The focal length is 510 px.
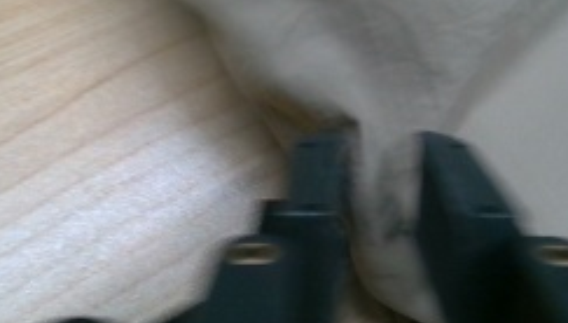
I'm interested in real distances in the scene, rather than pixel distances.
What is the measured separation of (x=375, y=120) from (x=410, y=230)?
22 millimetres

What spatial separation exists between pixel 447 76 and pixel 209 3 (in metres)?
0.054

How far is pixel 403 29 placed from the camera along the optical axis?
0.346 feet

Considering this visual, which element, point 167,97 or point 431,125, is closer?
point 431,125

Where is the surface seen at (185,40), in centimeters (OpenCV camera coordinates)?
(-2.7, -3.4, 14.4)

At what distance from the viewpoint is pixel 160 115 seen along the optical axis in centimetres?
13.4

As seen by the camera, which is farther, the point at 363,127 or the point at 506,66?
the point at 506,66

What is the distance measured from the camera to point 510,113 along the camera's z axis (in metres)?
0.117

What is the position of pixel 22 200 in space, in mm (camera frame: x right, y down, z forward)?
(-60, 9, 122)

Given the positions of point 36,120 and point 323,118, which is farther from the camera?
point 36,120

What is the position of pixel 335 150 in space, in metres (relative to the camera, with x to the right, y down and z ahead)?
(0.009, -0.002, 0.088)

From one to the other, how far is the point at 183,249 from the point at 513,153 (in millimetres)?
79

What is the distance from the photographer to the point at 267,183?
127 mm

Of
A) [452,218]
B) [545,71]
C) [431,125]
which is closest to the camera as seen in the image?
[452,218]

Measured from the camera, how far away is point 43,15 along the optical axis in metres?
0.143

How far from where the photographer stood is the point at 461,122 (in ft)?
0.364

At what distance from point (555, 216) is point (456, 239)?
0.161ft

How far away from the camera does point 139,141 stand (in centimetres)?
13.0

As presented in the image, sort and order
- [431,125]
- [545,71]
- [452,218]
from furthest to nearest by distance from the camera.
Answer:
[545,71] > [431,125] > [452,218]

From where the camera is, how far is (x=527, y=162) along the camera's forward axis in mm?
114

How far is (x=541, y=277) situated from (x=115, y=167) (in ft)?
0.322

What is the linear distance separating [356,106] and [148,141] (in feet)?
0.194

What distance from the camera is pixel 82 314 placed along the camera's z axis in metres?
0.113
